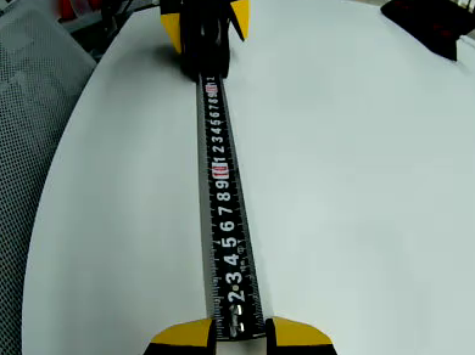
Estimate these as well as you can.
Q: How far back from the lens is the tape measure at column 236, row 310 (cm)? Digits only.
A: 12
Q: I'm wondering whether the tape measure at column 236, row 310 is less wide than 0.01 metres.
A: no
